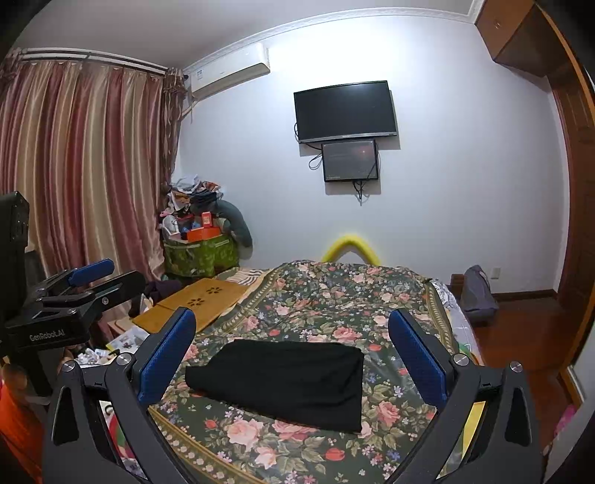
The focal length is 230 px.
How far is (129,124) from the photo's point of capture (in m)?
1.461

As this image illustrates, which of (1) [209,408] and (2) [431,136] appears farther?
(2) [431,136]

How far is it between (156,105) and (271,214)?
1688mm

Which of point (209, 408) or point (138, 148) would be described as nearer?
point (209, 408)

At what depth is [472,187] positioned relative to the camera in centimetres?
125.3

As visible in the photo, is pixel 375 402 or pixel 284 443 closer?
pixel 284 443

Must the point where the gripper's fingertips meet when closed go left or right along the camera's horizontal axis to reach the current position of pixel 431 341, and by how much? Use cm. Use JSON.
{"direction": "right", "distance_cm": 5.6}

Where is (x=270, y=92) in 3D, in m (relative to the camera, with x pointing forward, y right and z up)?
(1.629, -0.178, 1.316)

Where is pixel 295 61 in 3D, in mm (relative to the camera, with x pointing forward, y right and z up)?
(1464, 33, 1569)

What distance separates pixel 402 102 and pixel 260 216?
58.83 inches

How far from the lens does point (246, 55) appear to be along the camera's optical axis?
146.4cm

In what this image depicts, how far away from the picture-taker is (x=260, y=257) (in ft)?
6.744

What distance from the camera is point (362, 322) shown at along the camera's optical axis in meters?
0.558

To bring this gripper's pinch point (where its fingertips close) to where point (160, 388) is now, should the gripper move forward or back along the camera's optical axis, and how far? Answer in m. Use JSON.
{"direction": "back", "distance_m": 0.059}

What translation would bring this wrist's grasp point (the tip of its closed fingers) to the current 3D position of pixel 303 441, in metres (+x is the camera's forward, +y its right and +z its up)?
(0.113, 0.016, -0.240)

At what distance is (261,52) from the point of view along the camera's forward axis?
1426 mm

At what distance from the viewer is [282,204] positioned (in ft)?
6.088

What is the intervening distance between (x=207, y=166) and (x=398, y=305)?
2.037 metres

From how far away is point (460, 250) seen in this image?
1.406 meters

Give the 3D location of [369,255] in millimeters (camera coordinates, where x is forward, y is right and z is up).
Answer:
(1674, 596, -55)

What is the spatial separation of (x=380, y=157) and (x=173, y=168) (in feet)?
6.450

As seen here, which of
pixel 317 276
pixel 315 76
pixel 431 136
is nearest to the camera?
pixel 317 276

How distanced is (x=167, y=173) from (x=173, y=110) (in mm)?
697

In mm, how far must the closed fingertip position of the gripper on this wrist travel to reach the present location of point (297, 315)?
548

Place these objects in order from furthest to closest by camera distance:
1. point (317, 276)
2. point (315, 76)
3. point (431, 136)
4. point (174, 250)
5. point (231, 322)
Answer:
point (174, 250) > point (315, 76) > point (431, 136) > point (317, 276) > point (231, 322)

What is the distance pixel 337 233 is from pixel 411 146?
34.44 inches

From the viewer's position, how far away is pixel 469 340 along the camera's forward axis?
48.8 cm
